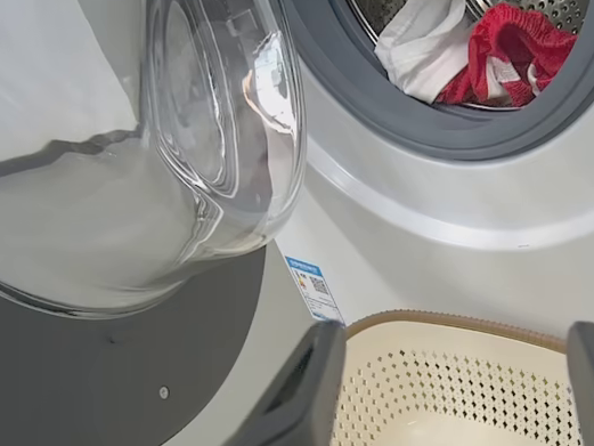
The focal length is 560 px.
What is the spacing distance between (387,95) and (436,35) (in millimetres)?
69

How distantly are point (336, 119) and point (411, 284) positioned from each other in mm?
187

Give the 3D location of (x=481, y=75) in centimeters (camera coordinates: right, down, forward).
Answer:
(16.1, -13.1, 47.7)

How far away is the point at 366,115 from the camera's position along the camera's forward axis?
20.24 inches

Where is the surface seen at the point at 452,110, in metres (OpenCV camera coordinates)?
(0.139, -0.103, 0.496)

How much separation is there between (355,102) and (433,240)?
5.73 inches

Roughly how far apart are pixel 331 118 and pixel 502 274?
8.58 inches

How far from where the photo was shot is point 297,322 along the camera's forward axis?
810 millimetres

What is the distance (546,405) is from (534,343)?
0.232ft

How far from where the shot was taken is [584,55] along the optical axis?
32.7 centimetres

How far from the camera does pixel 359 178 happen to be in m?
0.561

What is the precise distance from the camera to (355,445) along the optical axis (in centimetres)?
59.0

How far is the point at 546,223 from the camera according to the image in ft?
1.389

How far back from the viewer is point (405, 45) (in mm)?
507

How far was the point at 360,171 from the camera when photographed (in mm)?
557

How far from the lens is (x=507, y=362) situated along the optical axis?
0.506 meters

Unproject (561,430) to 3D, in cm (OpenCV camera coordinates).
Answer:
(25.0, 20.1, 49.2)
